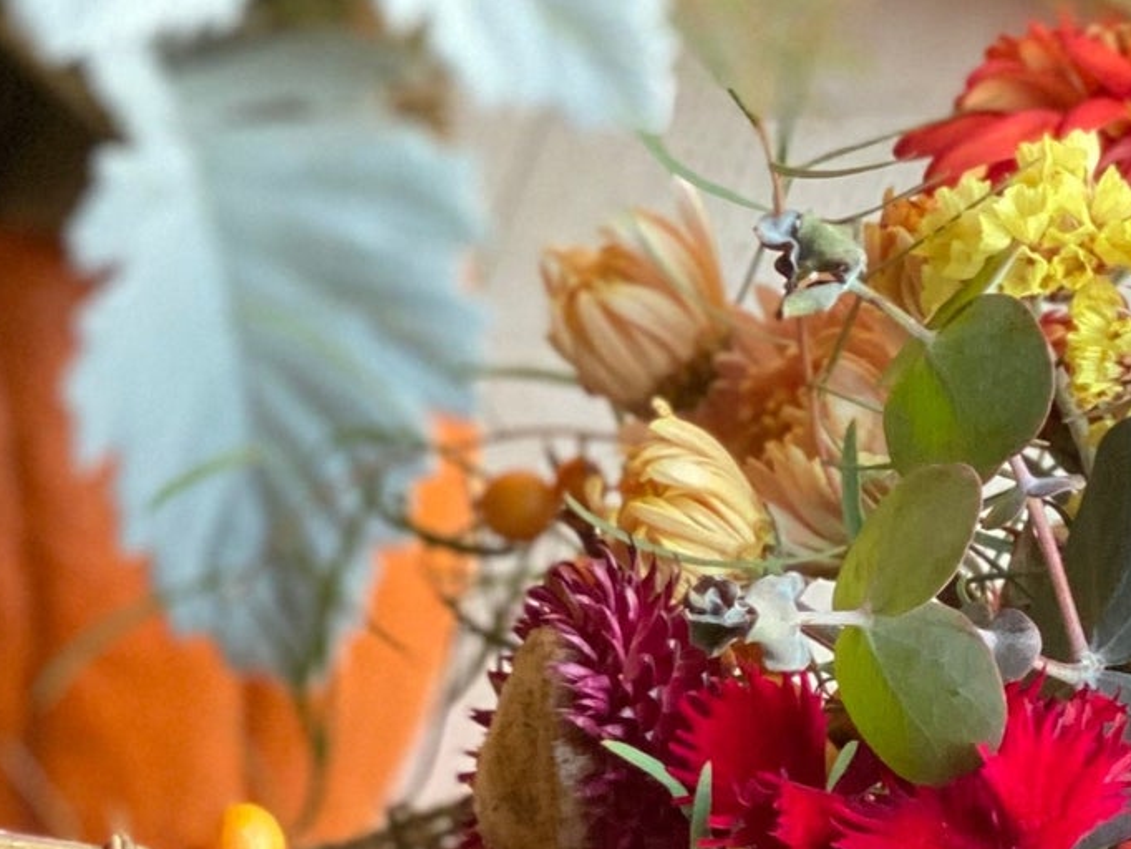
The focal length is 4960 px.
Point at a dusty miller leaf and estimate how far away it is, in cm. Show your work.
Location: (269, 329)
Edges: (256, 667), (282, 37)
Size in the image = sqrt((282 - 256)^2 + (667 - 37)^2) = 631 px
Actual size: about 8.3 cm
Depth = focal length * actual size / size in the image = 4960 * 8.3 / 631 = 65.2 cm
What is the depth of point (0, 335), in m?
0.68
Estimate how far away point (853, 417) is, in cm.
42.7
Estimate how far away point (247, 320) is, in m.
0.66
